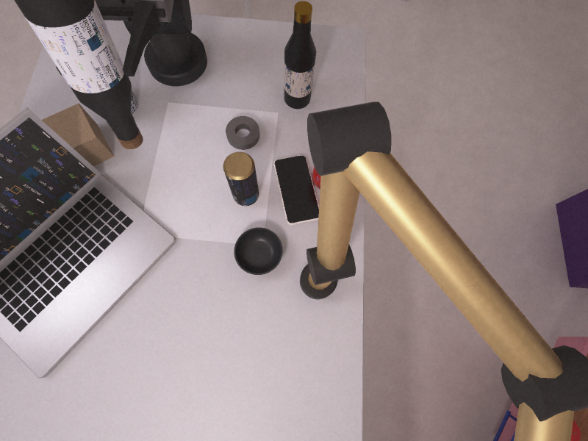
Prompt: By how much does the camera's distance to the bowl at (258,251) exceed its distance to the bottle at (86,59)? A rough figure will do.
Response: 14in more distance.

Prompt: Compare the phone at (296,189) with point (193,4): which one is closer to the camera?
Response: Pretty sure it's the phone at (296,189).

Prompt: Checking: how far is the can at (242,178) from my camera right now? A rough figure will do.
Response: Its depth is about 23in.

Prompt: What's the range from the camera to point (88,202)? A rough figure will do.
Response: That's 27in.

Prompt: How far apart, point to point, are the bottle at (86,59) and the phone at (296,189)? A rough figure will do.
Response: Estimated: 17in.

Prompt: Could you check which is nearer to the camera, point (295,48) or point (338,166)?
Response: Point (338,166).

